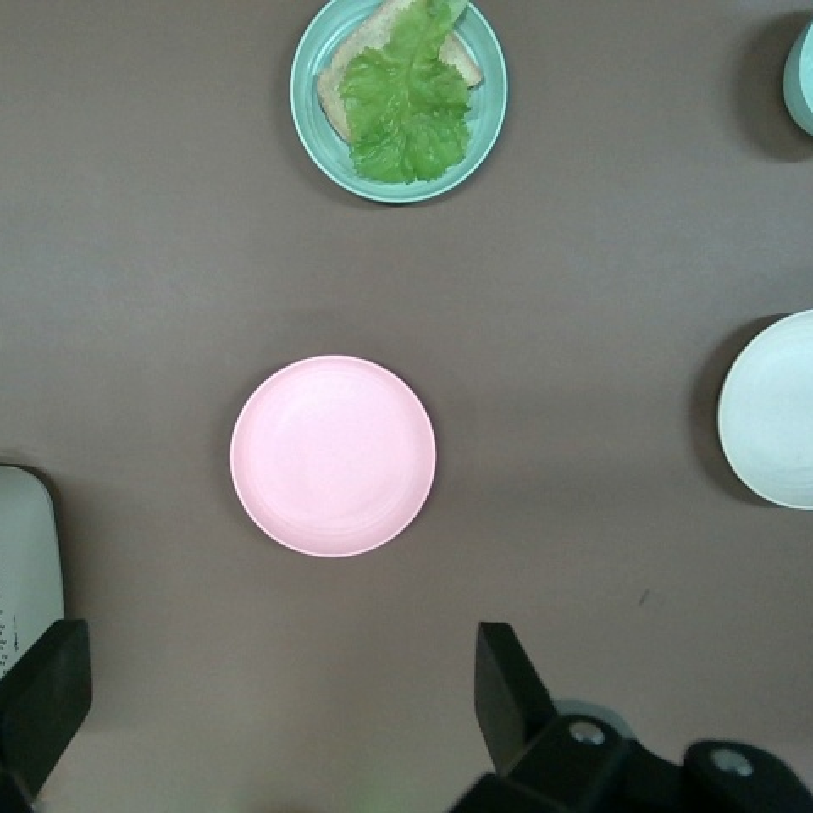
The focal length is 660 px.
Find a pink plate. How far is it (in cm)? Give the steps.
Location: (331, 439)
Edge pixels: (231, 456), (434, 456)
Apparent span = 434 - 231 = 203 px
True span ≈ 19.7 cm
Distance from the camera = focal length · true span / apparent span = 660 · 19.7 / 203 = 64.0 cm
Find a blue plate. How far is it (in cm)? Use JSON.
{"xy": [305, 94], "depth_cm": 60.1}
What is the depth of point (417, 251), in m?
0.634
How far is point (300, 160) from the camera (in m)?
0.623
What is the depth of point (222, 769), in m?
0.705
